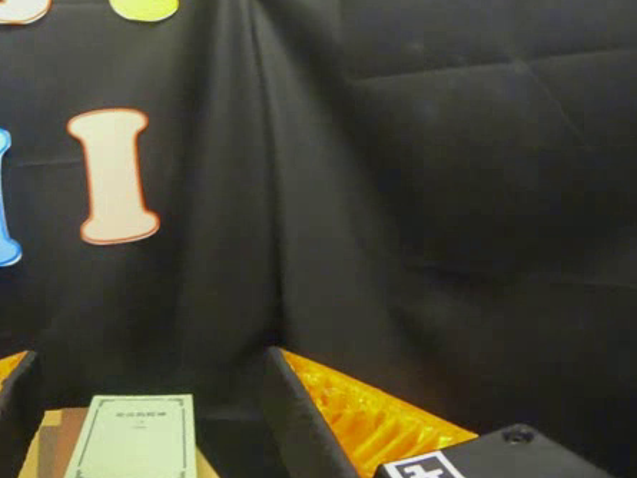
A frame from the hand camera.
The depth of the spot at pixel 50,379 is 78 cm.
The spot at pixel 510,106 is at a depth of 63 cm.
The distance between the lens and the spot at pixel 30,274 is 74 cm.
